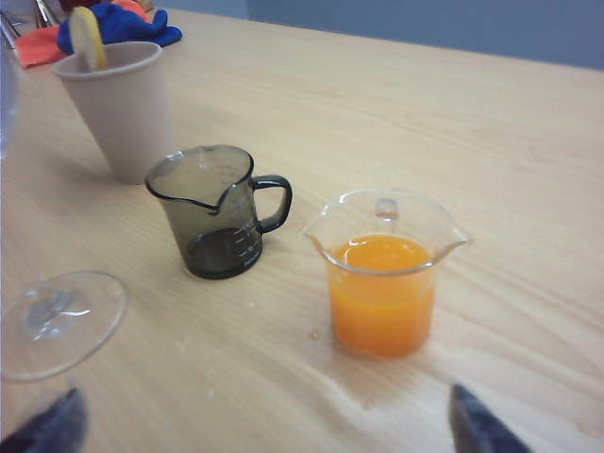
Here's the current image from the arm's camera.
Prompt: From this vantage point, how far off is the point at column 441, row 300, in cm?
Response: Maybe 22.8 cm.

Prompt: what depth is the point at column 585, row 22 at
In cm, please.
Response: Roughly 127.1 cm.

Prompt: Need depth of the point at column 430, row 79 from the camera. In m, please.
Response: Maybe 0.472 m.

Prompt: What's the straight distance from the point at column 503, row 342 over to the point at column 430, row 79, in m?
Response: Best guess: 0.345 m.

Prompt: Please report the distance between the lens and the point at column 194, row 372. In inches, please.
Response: About 8.1 in.

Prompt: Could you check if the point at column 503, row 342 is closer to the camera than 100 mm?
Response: No.

